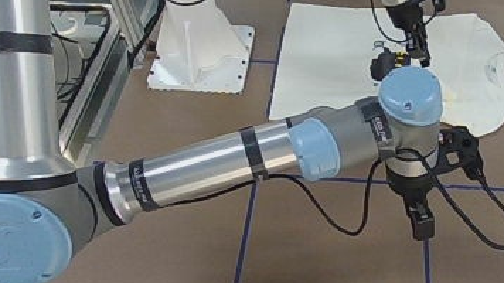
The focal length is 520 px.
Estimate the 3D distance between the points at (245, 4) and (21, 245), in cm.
124.6
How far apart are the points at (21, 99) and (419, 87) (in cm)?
44.4
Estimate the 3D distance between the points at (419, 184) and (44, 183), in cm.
47.7
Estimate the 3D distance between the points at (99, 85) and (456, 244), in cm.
205.1
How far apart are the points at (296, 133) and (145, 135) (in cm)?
81.0
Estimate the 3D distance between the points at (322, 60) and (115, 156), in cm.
61.8
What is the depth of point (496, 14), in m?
1.620
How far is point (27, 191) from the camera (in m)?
0.569
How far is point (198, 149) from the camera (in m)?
0.745
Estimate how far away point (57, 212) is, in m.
0.588
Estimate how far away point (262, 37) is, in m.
1.541
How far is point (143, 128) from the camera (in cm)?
133.6
